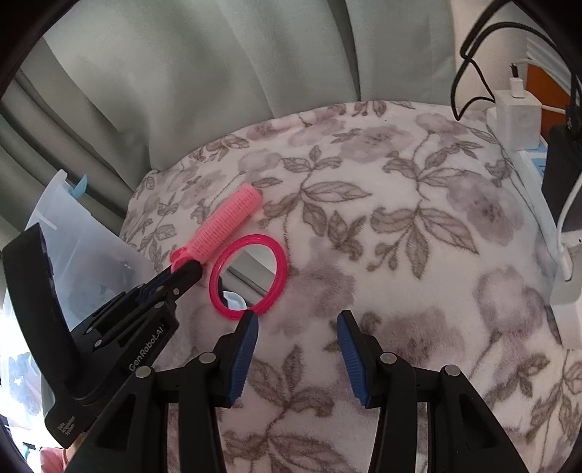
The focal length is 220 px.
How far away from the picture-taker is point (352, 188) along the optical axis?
6.84 inches

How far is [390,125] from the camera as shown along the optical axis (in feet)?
0.643

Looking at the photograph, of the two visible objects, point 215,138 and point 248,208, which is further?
point 215,138

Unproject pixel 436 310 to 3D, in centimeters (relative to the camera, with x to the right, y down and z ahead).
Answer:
(8.3, 3.2, 11.0)

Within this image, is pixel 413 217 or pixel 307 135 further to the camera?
pixel 307 135

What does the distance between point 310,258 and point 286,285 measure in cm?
2.5

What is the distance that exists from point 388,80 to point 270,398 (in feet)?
1.050

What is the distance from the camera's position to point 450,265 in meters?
0.118

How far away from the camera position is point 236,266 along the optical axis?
181 mm

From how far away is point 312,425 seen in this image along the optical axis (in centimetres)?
10.5

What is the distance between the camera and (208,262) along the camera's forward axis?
0.642 ft

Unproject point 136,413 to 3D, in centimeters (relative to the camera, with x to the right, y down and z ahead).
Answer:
(-4.9, 4.9, 4.3)

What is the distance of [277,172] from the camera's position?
0.218m

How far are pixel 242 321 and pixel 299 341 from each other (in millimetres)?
45

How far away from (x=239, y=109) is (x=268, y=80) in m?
0.069

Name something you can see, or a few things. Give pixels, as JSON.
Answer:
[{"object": "pink round mirror", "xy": [249, 271]}]

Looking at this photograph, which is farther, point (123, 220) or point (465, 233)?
point (123, 220)

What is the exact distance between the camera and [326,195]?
7.08 inches
